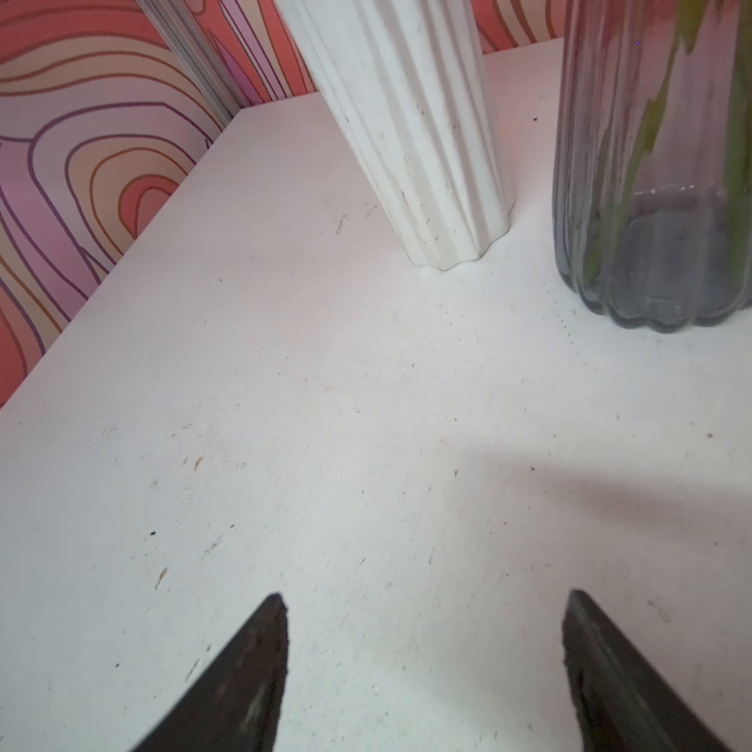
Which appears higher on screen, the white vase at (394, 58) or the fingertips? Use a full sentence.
In the image, the white vase at (394, 58) appears higher than the fingertips.
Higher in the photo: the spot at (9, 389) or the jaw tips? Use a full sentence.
In the photo, the spot at (9, 389) appears higher than the jaw tips.
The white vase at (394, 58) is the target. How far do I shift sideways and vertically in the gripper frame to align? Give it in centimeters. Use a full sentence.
The in-plane displacement from the gripper axis to the white vase at (394, 58) amounts to 0.7 centimeters left and 11.9 centimeters up.
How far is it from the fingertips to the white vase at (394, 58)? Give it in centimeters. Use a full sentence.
The straight-line distance between the gripper tips and the white vase is 19.3 centimeters.
